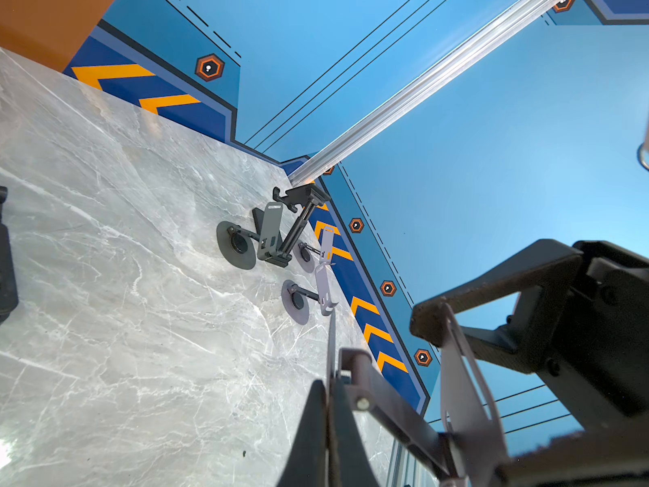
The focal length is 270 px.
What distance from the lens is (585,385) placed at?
120 mm

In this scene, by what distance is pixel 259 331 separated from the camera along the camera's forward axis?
0.396 m

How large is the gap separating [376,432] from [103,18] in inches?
28.86

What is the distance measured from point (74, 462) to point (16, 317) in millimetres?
102

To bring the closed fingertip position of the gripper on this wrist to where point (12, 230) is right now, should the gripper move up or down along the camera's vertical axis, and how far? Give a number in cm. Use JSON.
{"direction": "up", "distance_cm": 5.9}

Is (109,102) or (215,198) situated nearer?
(109,102)

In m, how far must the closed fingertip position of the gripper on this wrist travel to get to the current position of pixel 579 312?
0.125

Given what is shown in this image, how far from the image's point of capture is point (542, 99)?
2.100 feet

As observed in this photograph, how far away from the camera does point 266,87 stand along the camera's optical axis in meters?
0.524

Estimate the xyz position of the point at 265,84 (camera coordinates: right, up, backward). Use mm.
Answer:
(-112, 283, -515)

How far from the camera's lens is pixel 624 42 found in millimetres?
585

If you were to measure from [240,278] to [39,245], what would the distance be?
22.2cm

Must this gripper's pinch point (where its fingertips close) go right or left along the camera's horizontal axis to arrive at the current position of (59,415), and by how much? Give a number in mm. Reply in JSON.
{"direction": "left", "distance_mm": 184}

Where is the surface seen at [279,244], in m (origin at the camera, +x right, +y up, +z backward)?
(-0.085, -0.001, -0.510)

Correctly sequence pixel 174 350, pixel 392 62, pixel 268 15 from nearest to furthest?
pixel 174 350 < pixel 268 15 < pixel 392 62

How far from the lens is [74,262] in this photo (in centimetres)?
24.0

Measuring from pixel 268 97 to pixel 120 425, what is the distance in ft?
1.743

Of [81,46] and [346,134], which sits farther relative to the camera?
[346,134]

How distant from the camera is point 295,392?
1.321 feet

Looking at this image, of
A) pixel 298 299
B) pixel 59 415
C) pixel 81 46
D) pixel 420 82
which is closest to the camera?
pixel 59 415

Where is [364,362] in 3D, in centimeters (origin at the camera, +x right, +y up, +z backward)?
(1.5, -4.3, -10.7)

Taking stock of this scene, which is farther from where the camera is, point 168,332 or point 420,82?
point 420,82

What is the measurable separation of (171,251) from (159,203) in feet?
0.212

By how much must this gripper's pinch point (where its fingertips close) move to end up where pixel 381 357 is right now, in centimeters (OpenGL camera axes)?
(16.3, -26.0, -70.0)

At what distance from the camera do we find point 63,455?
186mm

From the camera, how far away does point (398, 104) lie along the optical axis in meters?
0.730

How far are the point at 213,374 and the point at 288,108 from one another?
0.516 meters
